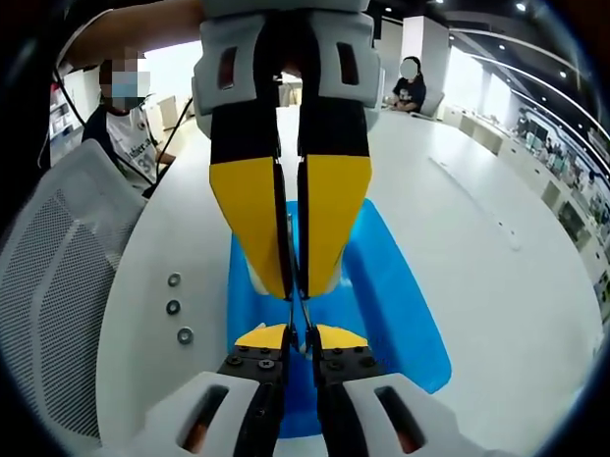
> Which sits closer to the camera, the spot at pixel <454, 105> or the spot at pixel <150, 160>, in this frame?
Of the spot at pixel <150, 160> and the spot at pixel <454, 105>, the one nearer the lens is the spot at pixel <150, 160>.
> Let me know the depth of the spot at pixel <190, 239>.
The range from the camera to the spot at pixel <190, 239> is 8.3 inches.
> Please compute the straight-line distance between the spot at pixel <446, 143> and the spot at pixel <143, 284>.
The distance from the spot at pixel <446, 143> to the spot at pixel <143, 284> is 31.6 inches.
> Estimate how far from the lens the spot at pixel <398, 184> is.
The depth at the spot at pixel <398, 184> is 12.0 inches.
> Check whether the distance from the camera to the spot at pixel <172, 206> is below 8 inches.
No
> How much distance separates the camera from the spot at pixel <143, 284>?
The spot at pixel <143, 284> has a depth from the camera of 6.5 inches.
